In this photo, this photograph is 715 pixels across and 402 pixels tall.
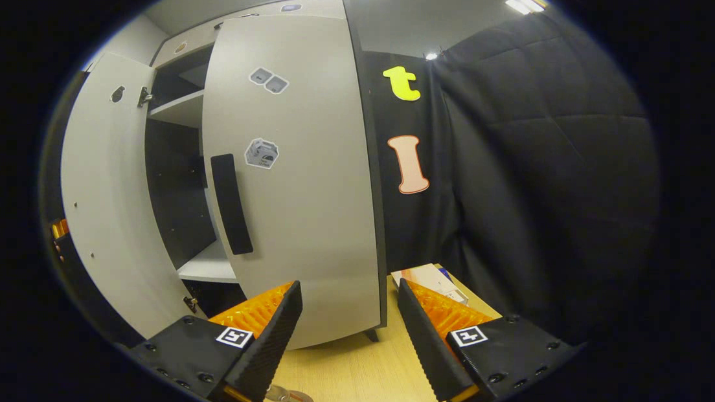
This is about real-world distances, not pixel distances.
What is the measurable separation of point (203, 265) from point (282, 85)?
47.1cm

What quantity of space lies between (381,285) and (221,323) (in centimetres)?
35.9

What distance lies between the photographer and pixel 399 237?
0.94m

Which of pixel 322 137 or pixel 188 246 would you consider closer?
pixel 322 137

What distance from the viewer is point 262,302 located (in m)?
0.10

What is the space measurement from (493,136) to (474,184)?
0.907 feet

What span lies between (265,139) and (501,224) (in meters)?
0.91

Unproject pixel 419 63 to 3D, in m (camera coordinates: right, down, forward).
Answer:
(0.397, -0.960, 0.964)

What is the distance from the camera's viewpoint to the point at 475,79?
0.69 metres

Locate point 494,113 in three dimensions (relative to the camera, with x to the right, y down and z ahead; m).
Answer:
(0.591, -0.416, 0.658)

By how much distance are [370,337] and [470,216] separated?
0.75 meters

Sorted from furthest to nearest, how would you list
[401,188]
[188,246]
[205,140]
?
1. [401,188]
2. [188,246]
3. [205,140]

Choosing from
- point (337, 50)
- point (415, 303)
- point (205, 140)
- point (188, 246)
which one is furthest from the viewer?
point (188, 246)

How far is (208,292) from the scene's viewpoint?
410mm

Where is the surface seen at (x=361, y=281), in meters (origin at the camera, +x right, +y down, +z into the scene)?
(0.009, 0.177, 0.368)

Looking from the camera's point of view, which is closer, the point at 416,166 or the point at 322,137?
the point at 322,137

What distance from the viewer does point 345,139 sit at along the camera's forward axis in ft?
1.01

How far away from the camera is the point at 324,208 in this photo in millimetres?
318

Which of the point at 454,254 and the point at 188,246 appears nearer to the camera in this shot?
the point at 188,246

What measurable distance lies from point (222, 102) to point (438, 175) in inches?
38.78

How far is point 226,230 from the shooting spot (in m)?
0.25

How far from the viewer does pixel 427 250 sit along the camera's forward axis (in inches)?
38.98

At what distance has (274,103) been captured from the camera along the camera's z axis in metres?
0.26
